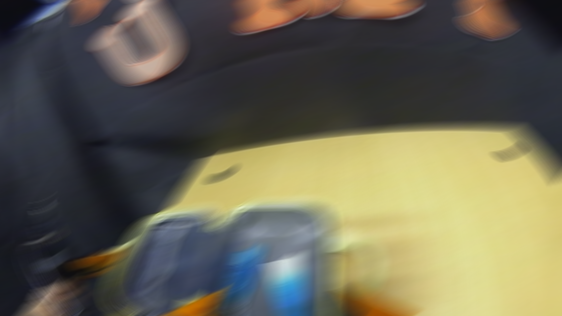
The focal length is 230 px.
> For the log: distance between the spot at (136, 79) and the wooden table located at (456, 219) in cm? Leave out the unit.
89.3
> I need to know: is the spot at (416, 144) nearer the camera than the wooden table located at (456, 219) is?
No
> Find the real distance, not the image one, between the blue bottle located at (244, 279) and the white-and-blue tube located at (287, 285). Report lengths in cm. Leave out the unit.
7.5
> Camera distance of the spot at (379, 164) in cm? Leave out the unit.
51.5
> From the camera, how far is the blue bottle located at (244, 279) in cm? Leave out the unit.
32.1
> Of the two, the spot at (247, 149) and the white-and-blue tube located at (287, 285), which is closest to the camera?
white-and-blue tube located at (287, 285)
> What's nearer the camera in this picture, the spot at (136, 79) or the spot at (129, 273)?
spot at (129, 273)
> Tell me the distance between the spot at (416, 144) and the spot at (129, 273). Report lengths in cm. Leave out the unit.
78.4
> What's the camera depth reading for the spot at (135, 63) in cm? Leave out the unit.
50.3
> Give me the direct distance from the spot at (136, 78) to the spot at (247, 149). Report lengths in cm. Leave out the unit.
46.7
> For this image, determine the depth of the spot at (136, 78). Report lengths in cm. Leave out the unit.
54.2
